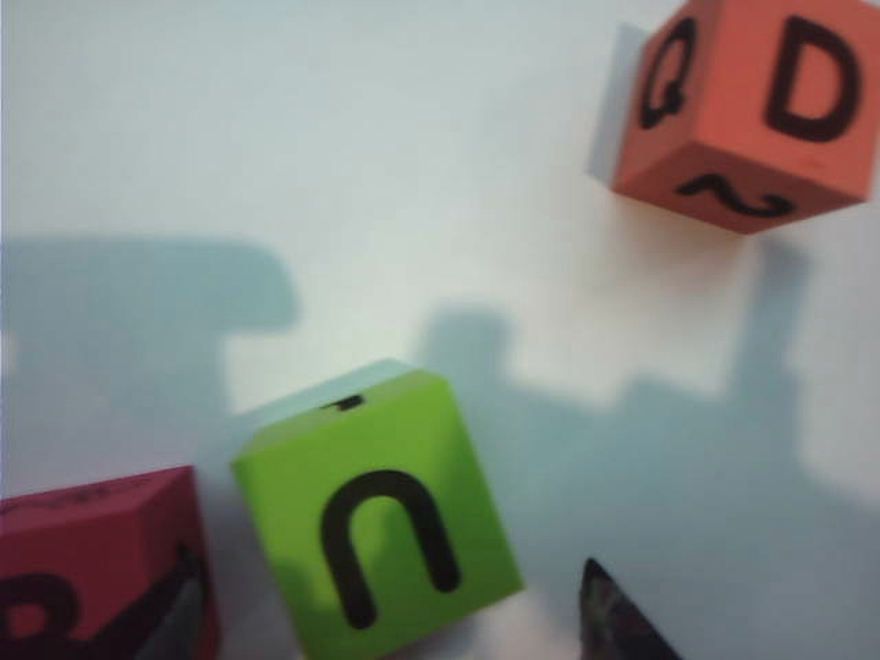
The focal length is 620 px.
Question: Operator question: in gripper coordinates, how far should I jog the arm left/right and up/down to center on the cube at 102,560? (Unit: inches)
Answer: 2.5 left, then 0.9 down

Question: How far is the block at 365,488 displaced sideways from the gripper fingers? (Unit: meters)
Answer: 0.010 left

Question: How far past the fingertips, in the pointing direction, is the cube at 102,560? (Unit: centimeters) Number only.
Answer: 2.4

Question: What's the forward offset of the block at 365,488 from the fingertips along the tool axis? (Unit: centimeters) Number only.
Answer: 3.8

